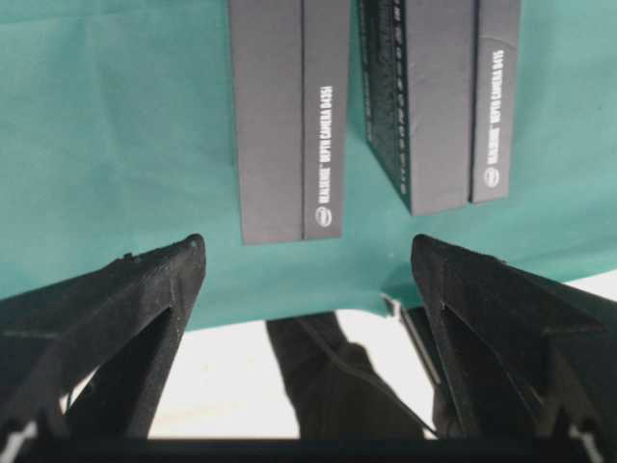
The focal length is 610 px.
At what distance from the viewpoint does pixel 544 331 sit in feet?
0.304

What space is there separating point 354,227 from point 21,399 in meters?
0.331

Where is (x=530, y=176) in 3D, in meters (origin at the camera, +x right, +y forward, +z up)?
(0.160, 0.423, 0.035)

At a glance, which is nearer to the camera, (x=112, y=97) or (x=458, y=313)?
(x=458, y=313)

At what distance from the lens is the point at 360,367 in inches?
18.61

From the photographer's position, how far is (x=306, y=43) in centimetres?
25.8

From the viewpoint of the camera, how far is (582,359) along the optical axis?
88 millimetres

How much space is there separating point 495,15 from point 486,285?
0.652 ft

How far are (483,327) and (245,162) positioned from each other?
18.7 centimetres

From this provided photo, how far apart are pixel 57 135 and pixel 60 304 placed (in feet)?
0.857

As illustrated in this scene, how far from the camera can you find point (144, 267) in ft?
0.435

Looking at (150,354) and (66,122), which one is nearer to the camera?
(150,354)

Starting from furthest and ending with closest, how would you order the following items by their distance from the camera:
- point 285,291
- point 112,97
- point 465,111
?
point 285,291 → point 112,97 → point 465,111

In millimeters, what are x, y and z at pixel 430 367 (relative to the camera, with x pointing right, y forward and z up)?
(101, 472, -108)

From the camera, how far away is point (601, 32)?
0.378 metres

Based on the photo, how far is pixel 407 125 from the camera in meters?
0.297

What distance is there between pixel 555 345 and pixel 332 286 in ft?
1.133

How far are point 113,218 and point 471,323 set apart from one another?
0.299 m

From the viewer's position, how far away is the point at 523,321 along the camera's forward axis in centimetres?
9.7

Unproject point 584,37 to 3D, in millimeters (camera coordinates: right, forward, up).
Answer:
(176, 378, 117)

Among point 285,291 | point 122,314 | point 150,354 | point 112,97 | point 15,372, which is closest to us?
point 15,372

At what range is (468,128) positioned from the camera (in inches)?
11.90

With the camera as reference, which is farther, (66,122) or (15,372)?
(66,122)
